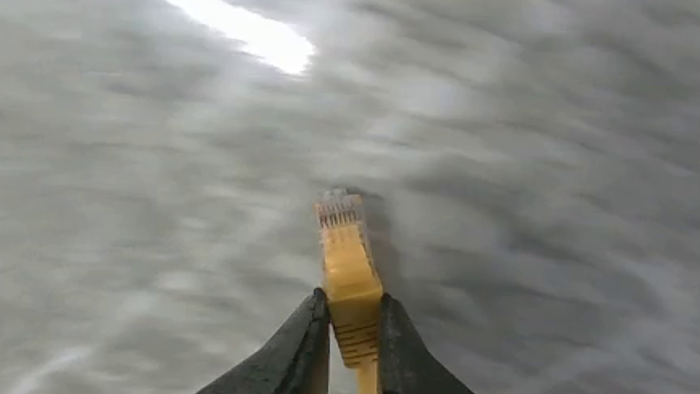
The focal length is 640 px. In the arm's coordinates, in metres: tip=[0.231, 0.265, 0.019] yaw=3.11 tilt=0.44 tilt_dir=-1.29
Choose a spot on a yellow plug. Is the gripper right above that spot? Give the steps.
Yellow plug: pixel (354, 291)
Spot straight below the gripper: (352, 311)
Gap right in the image ≈ 0.002 m
Gap up in the image ≈ 0.008 m
Image right, in the arm's axes = (cos(yaw), sin(yaw)) = (cos(3.11), sin(3.11)) = (-1.000, 0.032)
Image up, in the arm's axes = (-sin(yaw), cos(yaw)) = (-0.032, -1.000)
Move = gap right × image right + gap up × image up = 0.002 × (-1.000, 0.032) + 0.008 × (-0.032, -1.000) = (-0.002, -0.008) m
Target = tip + move = (0.231, 0.265) + (-0.002, -0.008) = (0.229, 0.257) m
Distance to move = √((-0.002)² + (-0.008)²) = 0.008 m
Lined up (within 0.02 m)? 0.008 < 0.02, so yes
